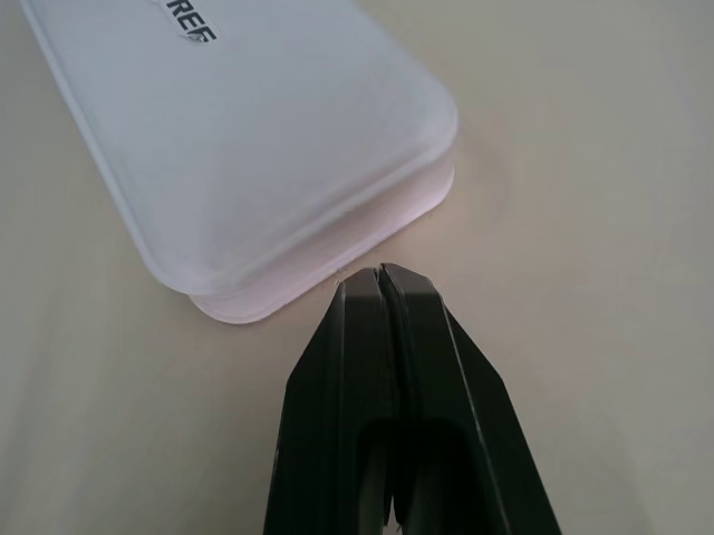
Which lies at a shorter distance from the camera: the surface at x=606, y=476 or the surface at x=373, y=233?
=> surface at x=606, y=476
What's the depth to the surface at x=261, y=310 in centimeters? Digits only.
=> 11.5
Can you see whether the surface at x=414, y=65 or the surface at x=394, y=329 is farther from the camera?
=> surface at x=414, y=65
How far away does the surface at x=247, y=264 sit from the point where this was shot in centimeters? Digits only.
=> 9.8
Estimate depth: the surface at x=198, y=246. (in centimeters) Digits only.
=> 10.0
